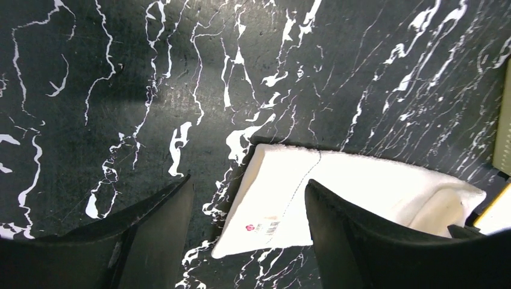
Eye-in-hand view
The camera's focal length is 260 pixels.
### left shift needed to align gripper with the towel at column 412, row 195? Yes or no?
no

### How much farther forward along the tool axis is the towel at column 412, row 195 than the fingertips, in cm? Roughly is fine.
13 centimetres

